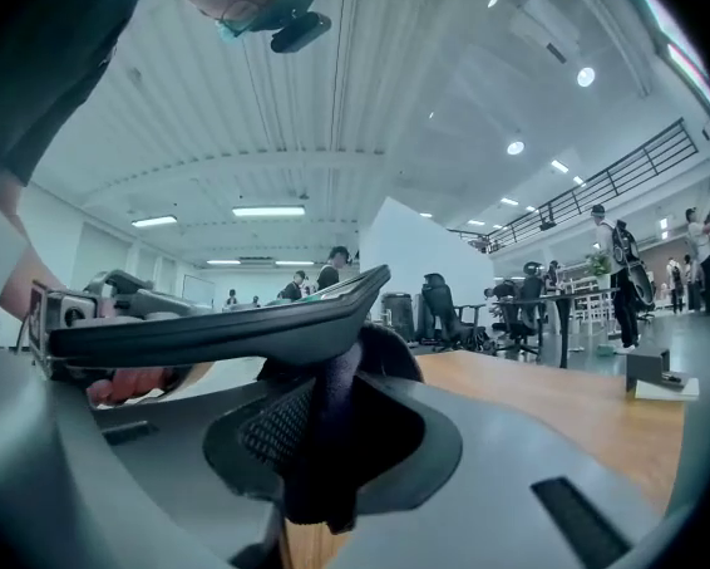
What is the distance between the camera and point x=217, y=168 in m?
=> It's about 1.81 meters away.
How far back from point x=320, y=114 is point x=432, y=299 along the optical axis in m?
=> Just about 0.66 meters.
Which one is closer up, point x=225, y=138 or point x=240, y=163?
=> Going with point x=225, y=138.
what depth is point x=203, y=189 at
I need it in m.
=> Somewhere near 2.31 meters.
camera to point x=453, y=344 distance pls
I need it in m.
=> Around 2.14 meters.
